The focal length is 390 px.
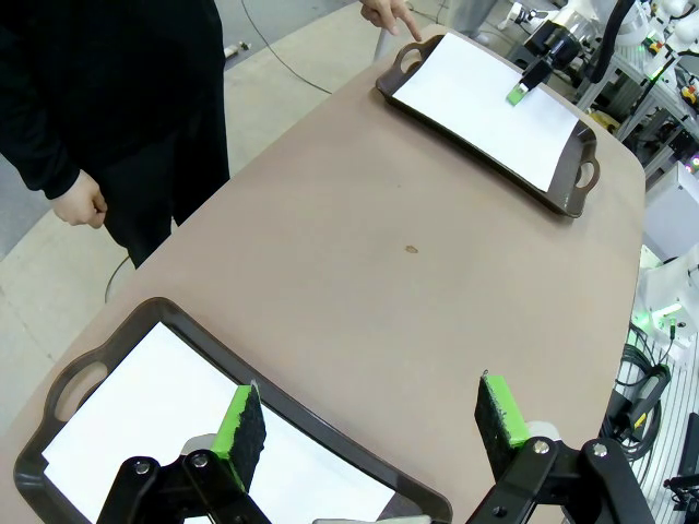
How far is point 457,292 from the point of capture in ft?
1.566

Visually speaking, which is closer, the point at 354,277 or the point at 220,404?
the point at 220,404

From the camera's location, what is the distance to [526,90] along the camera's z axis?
578 millimetres

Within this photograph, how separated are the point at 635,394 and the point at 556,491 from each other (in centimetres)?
75.8

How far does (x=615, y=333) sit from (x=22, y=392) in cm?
178.5

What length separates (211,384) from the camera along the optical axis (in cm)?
37.3

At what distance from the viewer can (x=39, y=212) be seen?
1.337m

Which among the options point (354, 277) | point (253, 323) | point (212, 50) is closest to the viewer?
point (253, 323)

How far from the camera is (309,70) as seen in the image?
6.443ft

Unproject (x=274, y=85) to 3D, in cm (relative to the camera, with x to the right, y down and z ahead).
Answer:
(-42.1, -101.8, 186.1)

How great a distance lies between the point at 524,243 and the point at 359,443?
0.362 metres

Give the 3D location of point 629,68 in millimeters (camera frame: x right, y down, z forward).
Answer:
(1397, -1079, 1445)

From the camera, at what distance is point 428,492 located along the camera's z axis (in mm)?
351

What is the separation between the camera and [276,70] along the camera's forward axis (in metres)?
1.919

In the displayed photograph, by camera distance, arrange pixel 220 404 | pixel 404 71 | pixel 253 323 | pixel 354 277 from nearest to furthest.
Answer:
pixel 220 404 < pixel 253 323 < pixel 354 277 < pixel 404 71

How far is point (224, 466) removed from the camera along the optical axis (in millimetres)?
90

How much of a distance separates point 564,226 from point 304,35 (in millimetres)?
2215

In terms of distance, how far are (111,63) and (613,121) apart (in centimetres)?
273.9

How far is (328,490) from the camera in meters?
0.352

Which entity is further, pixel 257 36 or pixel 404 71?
pixel 257 36

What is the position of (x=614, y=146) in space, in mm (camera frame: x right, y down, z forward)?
(583, -300, 717)

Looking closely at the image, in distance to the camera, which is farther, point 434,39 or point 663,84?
point 663,84

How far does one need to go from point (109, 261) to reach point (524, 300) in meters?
1.480
